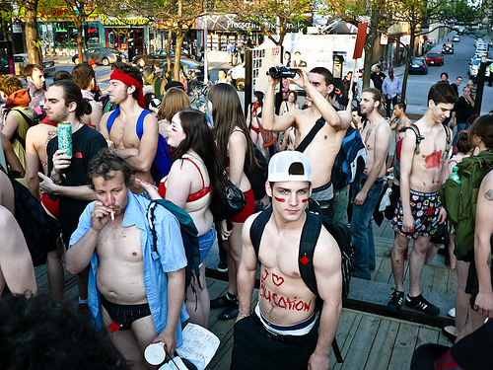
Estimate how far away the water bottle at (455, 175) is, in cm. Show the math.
Endpoints: (458, 166), (451, 180)
Physical size ≈ 10.7 cm
Apparent size = √((458 − 451)² + (180 − 166)²) = 16 px
Focal length ≈ 490 px
Distance from the camera = focal length × physical size ÷ apparent size = 490 × 10.7 ÷ 16 = 327.7 cm
